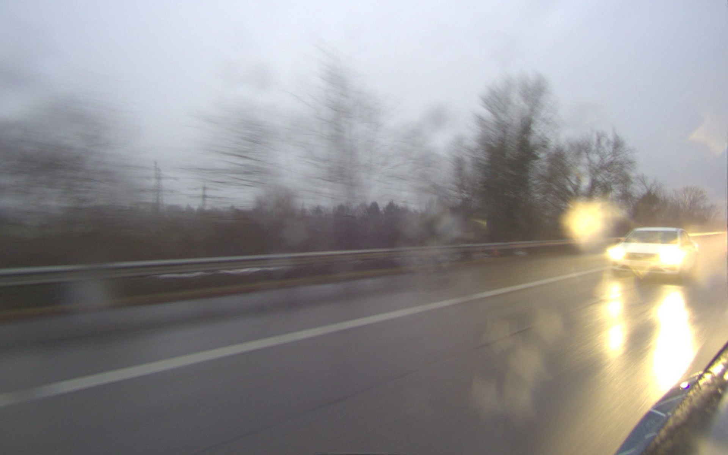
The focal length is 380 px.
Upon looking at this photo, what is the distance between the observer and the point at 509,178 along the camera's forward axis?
23.7 metres

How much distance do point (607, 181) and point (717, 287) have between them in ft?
111

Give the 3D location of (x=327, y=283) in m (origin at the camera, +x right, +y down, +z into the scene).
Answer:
(-0.86, 1.58, 10.18)

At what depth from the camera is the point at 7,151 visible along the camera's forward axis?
71.7 ft

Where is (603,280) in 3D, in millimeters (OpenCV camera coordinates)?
(6704, 1514, 10326)

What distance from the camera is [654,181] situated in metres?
53.2

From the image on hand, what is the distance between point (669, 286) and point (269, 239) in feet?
39.4

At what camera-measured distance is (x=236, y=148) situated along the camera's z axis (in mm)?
13714

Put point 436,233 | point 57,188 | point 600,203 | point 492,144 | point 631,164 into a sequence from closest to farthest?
point 57,188 < point 436,233 < point 492,144 < point 631,164 < point 600,203

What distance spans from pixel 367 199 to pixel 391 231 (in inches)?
69.6

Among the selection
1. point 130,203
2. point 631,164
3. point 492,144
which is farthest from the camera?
point 631,164

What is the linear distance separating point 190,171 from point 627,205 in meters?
47.4

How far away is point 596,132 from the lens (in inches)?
1512

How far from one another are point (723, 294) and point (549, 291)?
142 inches

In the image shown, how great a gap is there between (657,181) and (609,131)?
23.5 meters

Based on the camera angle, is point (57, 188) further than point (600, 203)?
No

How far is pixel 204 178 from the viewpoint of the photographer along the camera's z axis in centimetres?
1462

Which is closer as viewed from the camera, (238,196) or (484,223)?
(238,196)

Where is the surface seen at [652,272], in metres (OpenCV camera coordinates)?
(8.59, 1.39, 11.02)

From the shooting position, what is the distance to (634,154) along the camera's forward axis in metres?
36.5

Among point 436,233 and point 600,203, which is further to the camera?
point 600,203

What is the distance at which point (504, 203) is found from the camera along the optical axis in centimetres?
2368

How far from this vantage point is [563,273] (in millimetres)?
11851
